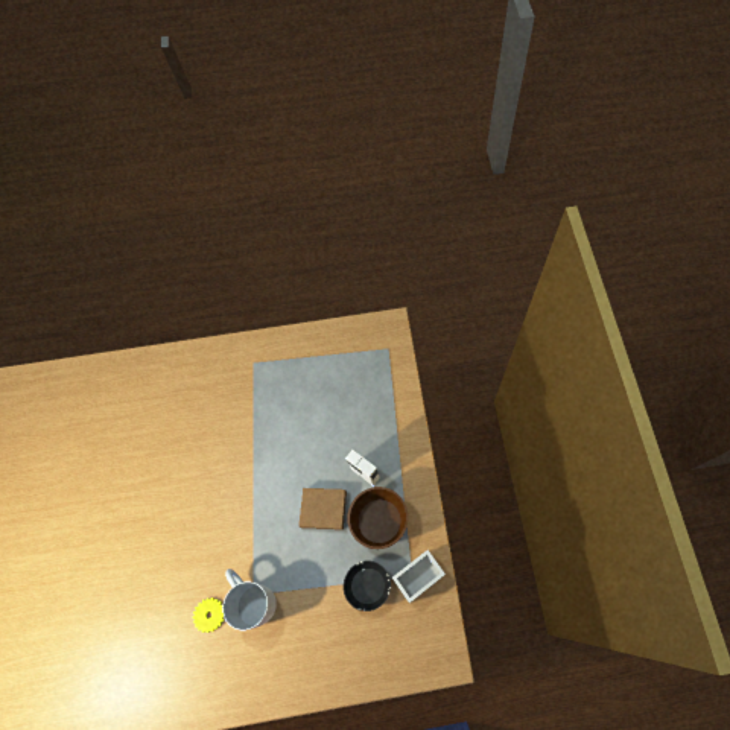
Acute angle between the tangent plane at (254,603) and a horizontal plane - 0°
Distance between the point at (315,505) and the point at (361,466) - 12 centimetres
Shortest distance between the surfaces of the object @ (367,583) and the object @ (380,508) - 2 centimetres
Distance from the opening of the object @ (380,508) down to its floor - 5 centimetres
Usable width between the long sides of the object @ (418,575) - 4 centimetres
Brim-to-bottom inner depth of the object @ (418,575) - 4 centimetres
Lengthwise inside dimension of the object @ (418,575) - 7 centimetres
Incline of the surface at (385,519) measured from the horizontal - 0°
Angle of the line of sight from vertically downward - 23°
